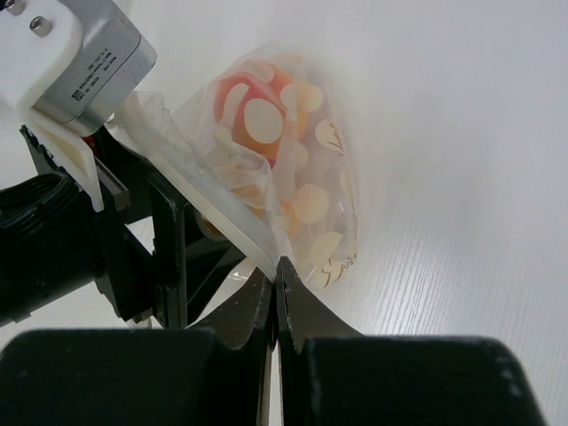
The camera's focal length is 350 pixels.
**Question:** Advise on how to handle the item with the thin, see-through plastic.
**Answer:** Hold it gently but securely, because the thin plastic could tear or slip.

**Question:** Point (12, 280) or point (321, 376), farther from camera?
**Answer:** point (12, 280)

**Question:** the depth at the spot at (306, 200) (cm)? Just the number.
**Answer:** 28.3

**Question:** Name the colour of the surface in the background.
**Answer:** The surface in the background is a plain white or pale grey.

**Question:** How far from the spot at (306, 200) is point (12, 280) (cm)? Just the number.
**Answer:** 19.7

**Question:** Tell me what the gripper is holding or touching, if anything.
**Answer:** The gripper appears to be holding a clear plastic bag with an orange, red and cream dotted pattern.

